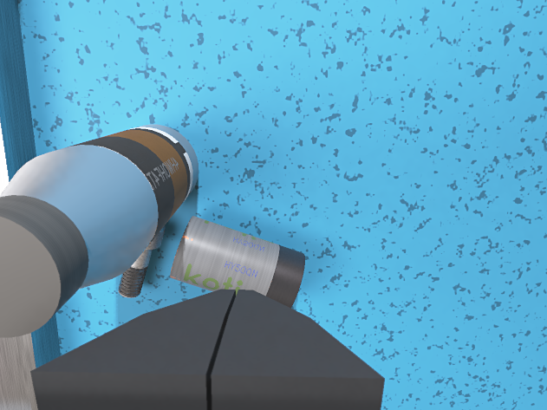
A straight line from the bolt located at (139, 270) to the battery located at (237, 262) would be 5.7 cm long.
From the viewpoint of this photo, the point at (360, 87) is 18.7 cm away.
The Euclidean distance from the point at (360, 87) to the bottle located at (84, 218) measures 14.1 cm.
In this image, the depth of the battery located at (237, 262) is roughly 18.1 cm.
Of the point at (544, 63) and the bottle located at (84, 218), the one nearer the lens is the bottle located at (84, 218).
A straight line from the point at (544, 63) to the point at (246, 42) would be 14.3 cm long.
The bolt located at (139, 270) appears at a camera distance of 20.1 cm.
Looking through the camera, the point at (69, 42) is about 18.2 cm away.
